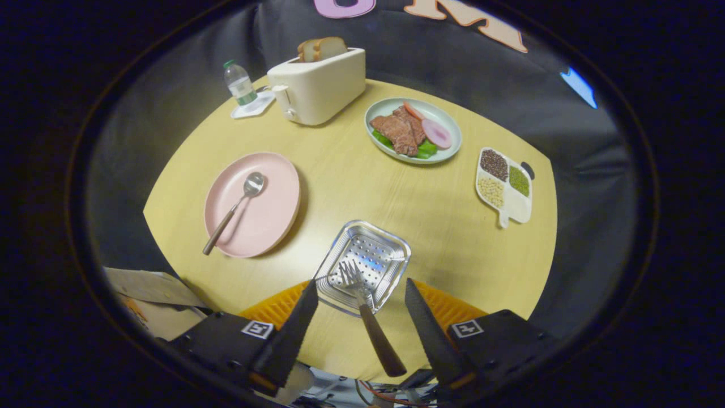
From the viewpoint of this photo, the tabletop at (362, 187) is 0.31 m away.
Between the fork at (365, 314) and the pink plate at (266, 219), the one that lies farther from the camera is the pink plate.
From where the picture was taken, the spoon at (234, 209) is about 0.27 m away.
